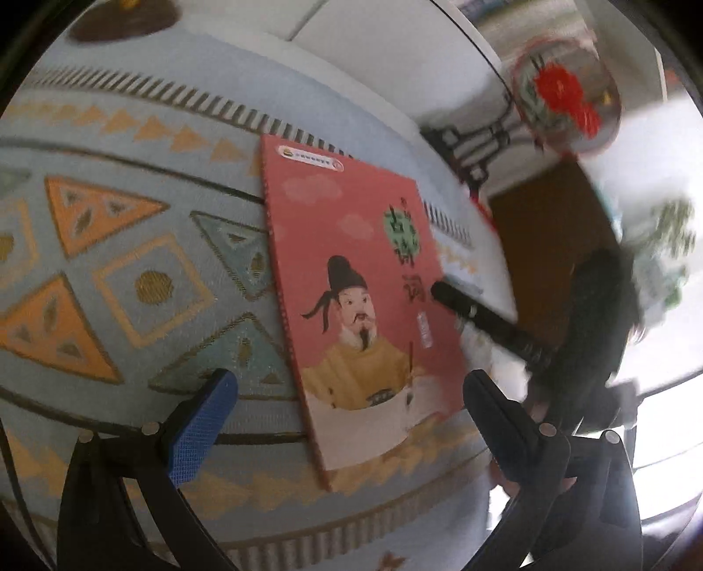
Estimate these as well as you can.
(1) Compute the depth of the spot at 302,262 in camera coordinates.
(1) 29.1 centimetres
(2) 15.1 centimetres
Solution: (2) 15.1 centimetres
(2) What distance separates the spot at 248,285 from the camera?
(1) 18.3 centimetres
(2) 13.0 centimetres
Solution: (2) 13.0 centimetres
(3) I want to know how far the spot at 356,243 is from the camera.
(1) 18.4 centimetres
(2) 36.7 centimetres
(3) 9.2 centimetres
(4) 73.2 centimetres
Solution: (1) 18.4 centimetres
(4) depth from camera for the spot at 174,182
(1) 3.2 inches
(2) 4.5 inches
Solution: (2) 4.5 inches
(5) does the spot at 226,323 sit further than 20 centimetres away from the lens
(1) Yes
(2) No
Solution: (2) No
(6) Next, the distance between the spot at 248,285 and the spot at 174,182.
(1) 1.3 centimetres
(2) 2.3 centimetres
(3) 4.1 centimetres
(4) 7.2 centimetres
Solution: (4) 7.2 centimetres
